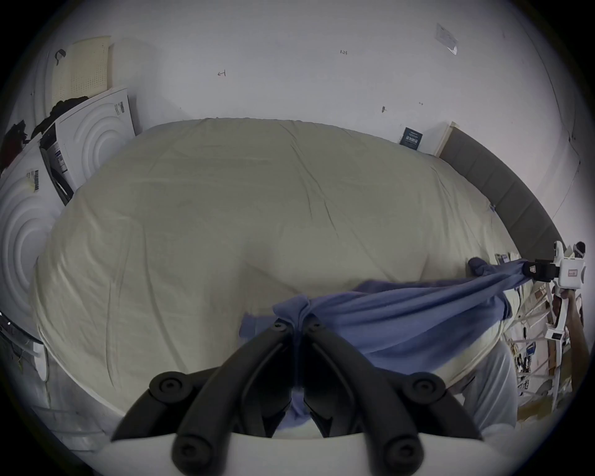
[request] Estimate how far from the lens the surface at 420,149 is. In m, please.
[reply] 1.06
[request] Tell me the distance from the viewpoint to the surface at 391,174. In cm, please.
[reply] 53
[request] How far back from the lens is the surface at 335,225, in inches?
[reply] 13
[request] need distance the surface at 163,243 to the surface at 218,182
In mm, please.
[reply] 187
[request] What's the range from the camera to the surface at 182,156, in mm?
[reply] 429
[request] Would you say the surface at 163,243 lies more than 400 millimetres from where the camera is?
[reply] No
